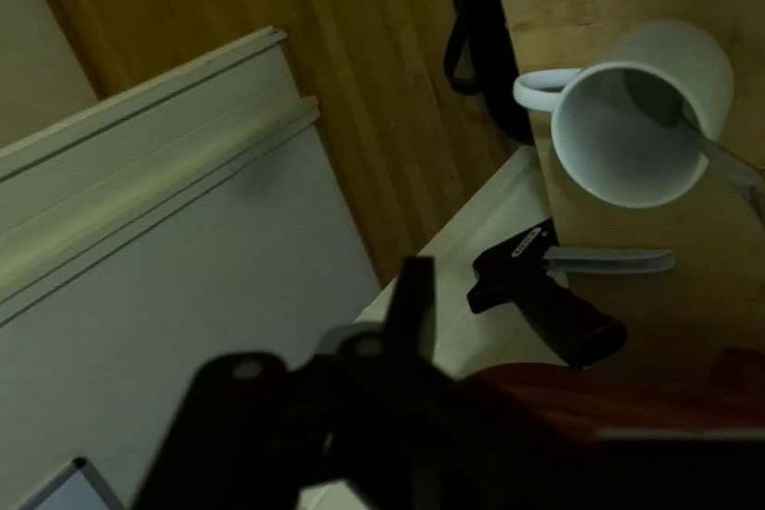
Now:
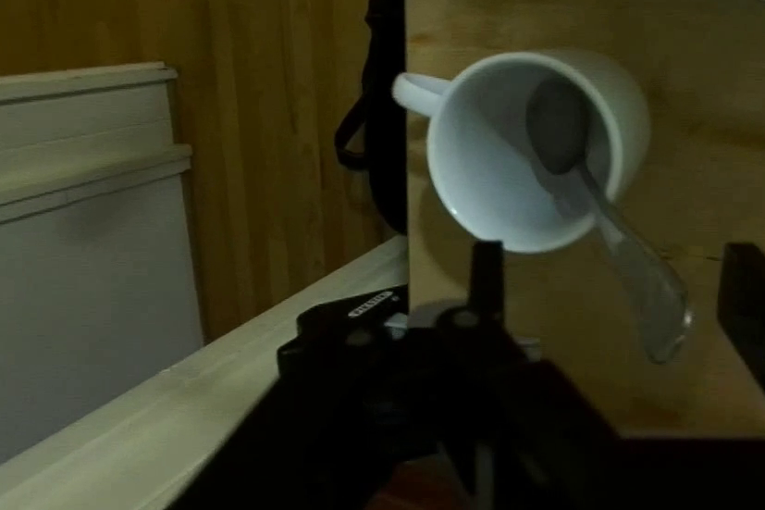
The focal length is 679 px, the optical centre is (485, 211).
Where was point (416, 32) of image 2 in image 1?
[516, 23]
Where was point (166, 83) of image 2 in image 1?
[280, 44]
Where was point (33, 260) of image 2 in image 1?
[221, 227]
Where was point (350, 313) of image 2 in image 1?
[512, 253]
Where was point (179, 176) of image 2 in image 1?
[313, 125]
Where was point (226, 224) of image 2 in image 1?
[363, 159]
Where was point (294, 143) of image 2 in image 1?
[404, 74]
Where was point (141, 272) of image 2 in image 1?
[305, 217]
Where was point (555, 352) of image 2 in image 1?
[684, 257]
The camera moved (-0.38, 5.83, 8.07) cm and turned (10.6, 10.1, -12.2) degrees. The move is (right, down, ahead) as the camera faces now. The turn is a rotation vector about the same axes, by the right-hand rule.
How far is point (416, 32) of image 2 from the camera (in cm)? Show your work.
Match in image 1: (516, 23)
Lens distortion: small
Corrected for the turn = (516, 23) rotated by (-10.6, -10.1, 12.2) degrees = (422, 150)
Parallax in y = 150 - 32 = 118 px
Pixels from centre = 150 - 211 = -61 px
Depth = (focal length * move down - pixels from centre * move ahead) / parallax = (679 * 5.83 - (-61) * 8.07) / 118 = (3958.57 - (-492.27)) / 118 = 4450.84 / 118 = 37.7 cm
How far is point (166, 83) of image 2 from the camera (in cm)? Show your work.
Match in image 1: (280, 44)
Lens distortion: small
Corrected for the turn = (280, 44) rotated by (-10.6, -10.1, 12.2) degrees = (180, 112)
Parallax in y = 112 - 83 = 29 px
Pixels from centre = 112 - 211 = -99 px
Depth = (focal length * move down - pixels from centre * move ahead) / parallax = (679 * 5.83 - (-99) * 8.07) / 29 = (3958.57 - (-798.93)) / 29 = 4757.5 / 29 = 164.1 cm
